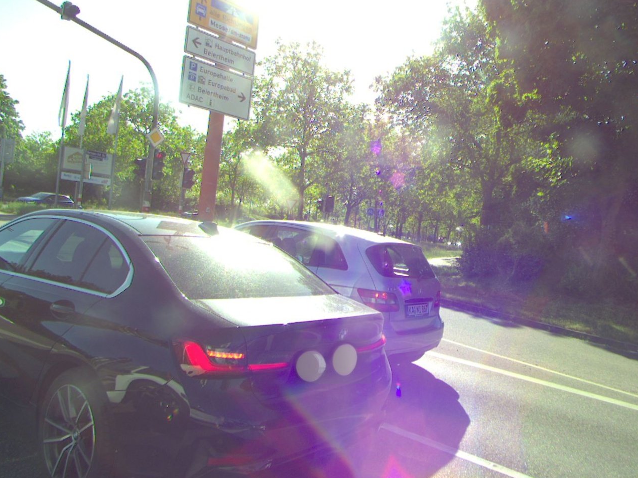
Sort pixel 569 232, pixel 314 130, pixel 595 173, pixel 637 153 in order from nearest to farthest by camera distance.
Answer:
pixel 637 153 → pixel 595 173 → pixel 569 232 → pixel 314 130

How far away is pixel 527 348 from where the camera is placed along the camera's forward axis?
27.3 feet

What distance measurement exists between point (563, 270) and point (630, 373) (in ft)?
26.0

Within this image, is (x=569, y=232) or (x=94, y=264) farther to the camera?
(x=569, y=232)

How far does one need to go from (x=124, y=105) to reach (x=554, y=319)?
39253 mm

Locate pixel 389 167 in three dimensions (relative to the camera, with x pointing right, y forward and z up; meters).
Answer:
(4.53, 31.08, 4.36)

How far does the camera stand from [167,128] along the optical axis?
1659 inches

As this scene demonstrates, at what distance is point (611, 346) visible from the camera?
31.5 feet

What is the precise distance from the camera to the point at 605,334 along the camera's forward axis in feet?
32.4

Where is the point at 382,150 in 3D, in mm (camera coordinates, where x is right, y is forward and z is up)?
(4274, 32587, 5628)

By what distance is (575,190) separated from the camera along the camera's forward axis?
12.4 m

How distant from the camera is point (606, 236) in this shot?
12.6m

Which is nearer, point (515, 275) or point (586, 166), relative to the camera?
point (586, 166)

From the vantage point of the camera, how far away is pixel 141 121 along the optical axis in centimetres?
4000

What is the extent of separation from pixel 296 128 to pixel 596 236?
27578 millimetres

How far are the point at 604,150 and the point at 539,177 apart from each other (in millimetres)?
2461

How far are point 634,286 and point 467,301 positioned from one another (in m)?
4.40

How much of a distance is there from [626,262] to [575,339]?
4.33 m

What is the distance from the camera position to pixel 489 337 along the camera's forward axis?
356 inches

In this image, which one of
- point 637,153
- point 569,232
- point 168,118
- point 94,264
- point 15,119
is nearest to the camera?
point 94,264

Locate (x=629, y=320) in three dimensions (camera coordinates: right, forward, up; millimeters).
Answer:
(7575, 11255, -1932)

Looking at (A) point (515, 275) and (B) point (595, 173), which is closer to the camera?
(B) point (595, 173)

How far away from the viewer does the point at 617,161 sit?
10.8m
